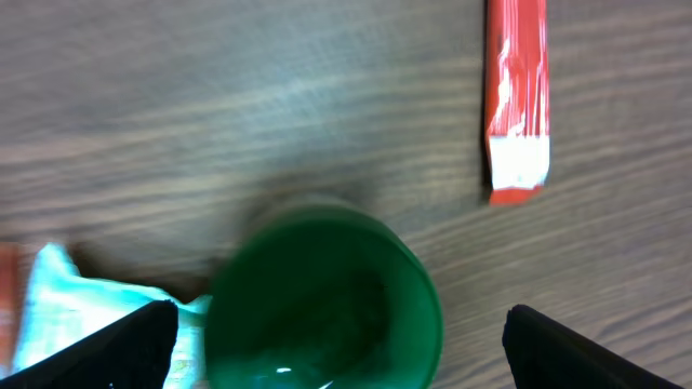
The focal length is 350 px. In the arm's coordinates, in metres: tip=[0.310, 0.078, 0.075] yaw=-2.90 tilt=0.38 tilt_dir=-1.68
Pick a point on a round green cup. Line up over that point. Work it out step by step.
Round green cup: at (325, 313)
Going straight down, the gripper lands at: (342, 321)
Gap right in the picture: about -0.005 m
Gap up in the picture: about 0.005 m
Picture right, in the arm's axes = (cos(yaw), sin(yaw)) = (cos(-2.90), sin(-2.90)) = (-0.971, -0.239)
Picture up, in the arm's axes = (-sin(yaw), cos(yaw)) = (0.239, -0.971)
Move = gap right * picture right + gap up * picture up = -0.005 * (-0.971, -0.239) + 0.005 * (0.239, -0.971) = (0.006, -0.004) m
Target = tip + move = (0.310, 0.078) + (0.006, -0.004) = (0.316, 0.074) m
Length of the move = sqrt(0.006^2 + (-0.004)^2) = 0.007 m
Already lined up (within 0.02 m)? 0.007 < 0.02, so yes
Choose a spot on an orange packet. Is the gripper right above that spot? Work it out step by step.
Orange packet: at (517, 104)
Going straight down, the gripper lands at: (342, 321)
Gap right in the picture: about 0.092 m
Gap up in the picture: about 0.073 m
Picture right, in the arm's axes = (cos(yaw), sin(yaw)) = (cos(-2.90), sin(-2.90)) = (-0.971, -0.239)
Picture up, in the arm's axes = (-sin(yaw), cos(yaw)) = (0.239, -0.971)
Move = gap right * picture right + gap up * picture up = 0.092 * (-0.971, -0.239) + 0.073 * (0.239, -0.971) = (-0.072, -0.093) m
Target = tip + move = (0.310, 0.078) + (-0.072, -0.093) = (0.238, -0.015) m
Length of the move = sqrt((-0.072)^2 + (-0.093)^2) = 0.118 m
Lined up (within 0.02 m)? 0.118 >= 0.02, so no
